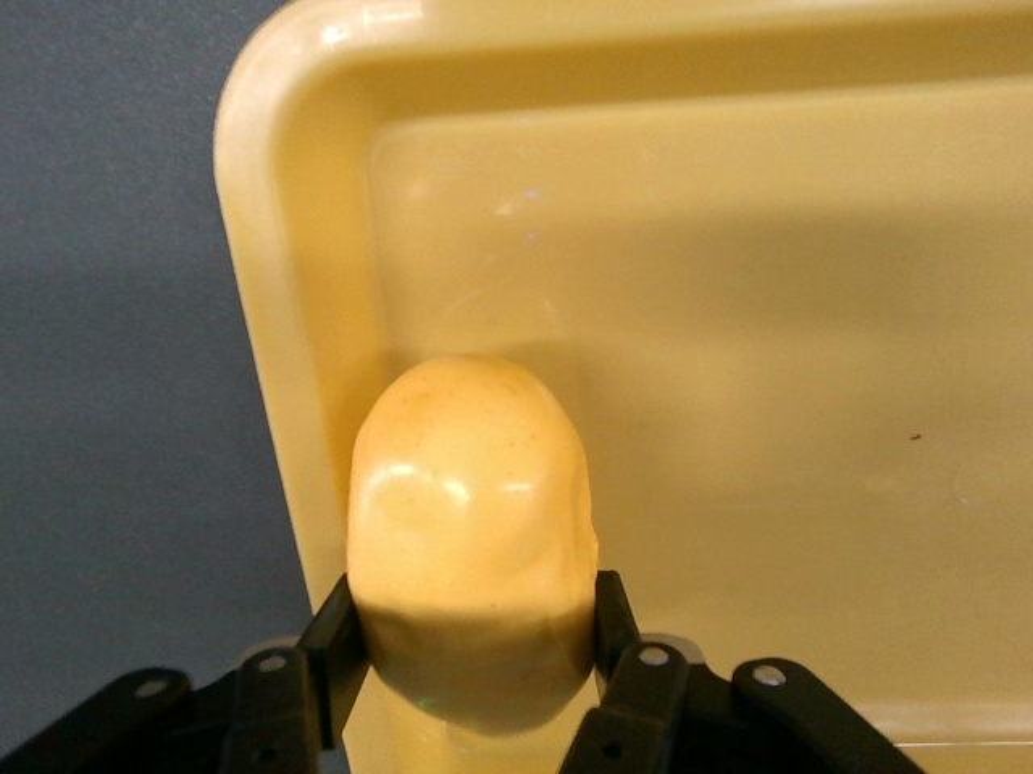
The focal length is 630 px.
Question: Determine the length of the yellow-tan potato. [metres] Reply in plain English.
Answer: That's around 0.088m.

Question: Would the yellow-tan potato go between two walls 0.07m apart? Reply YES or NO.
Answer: YES

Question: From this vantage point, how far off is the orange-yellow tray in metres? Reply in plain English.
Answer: The orange-yellow tray sits about 0.171m away.

